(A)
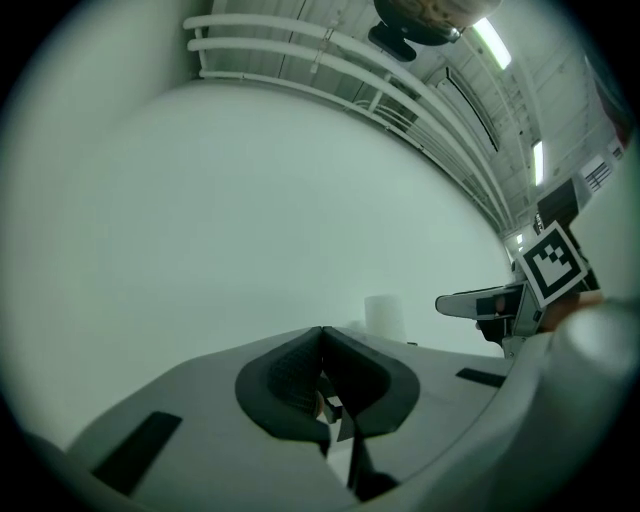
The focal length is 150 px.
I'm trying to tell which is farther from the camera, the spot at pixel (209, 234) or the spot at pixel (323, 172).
spot at pixel (323, 172)
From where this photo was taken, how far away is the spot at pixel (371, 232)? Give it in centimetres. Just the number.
42.2
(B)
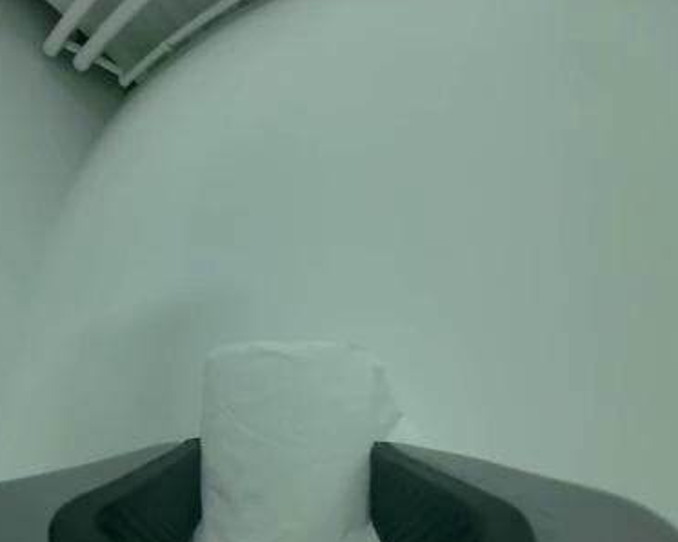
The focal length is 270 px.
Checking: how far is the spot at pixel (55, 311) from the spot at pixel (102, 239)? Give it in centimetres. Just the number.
20.3
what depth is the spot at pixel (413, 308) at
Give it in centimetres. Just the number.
17.9
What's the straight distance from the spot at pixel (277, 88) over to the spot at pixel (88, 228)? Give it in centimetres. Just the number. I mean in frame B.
52.1
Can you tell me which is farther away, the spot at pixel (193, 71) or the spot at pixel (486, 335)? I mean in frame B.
spot at pixel (193, 71)
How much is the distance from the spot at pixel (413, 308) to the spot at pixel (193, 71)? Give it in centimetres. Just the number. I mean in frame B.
94.3
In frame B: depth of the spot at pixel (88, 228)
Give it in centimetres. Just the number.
47.3
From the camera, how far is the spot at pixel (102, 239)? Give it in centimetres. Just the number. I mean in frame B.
40.2
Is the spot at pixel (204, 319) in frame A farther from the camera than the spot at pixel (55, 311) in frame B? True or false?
false
